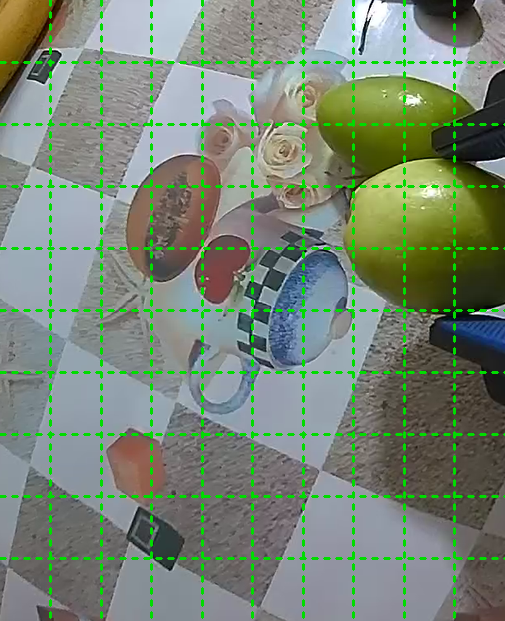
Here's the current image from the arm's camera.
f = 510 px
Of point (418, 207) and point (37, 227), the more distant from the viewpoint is point (37, 227).
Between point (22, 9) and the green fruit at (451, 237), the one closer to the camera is the green fruit at (451, 237).
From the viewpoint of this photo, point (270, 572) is 179 millimetres away.
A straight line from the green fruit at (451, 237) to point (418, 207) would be 10 millimetres long.
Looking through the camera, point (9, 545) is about 225 millimetres away.
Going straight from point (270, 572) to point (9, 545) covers 144 millimetres.
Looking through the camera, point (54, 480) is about 216 millimetres away.
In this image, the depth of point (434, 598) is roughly 155 millimetres.
